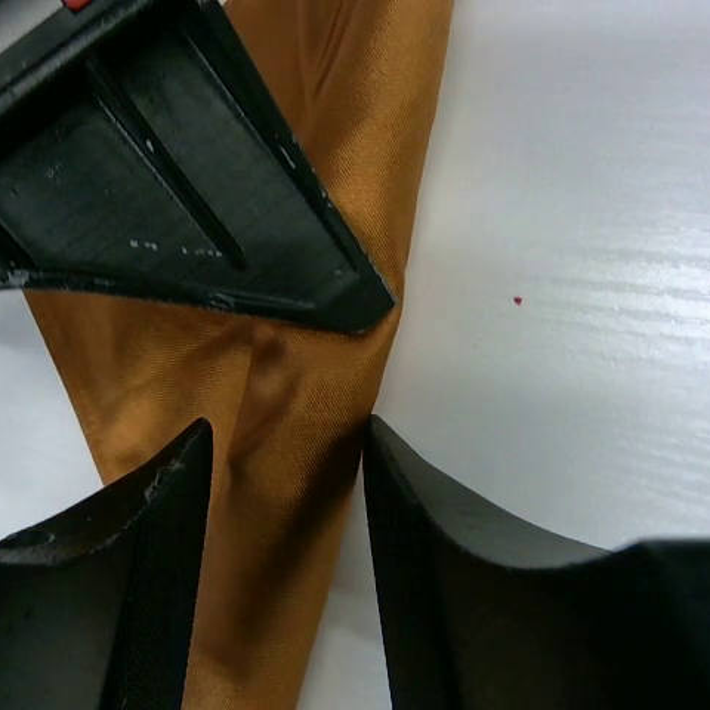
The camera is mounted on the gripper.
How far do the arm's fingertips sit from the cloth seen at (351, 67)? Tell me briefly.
Measured from the fingertips, the cloth is 0.094 m away.
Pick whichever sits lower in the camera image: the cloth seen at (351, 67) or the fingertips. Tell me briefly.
In the camera image, the fingertips appear lower than the cloth seen at (351, 67).
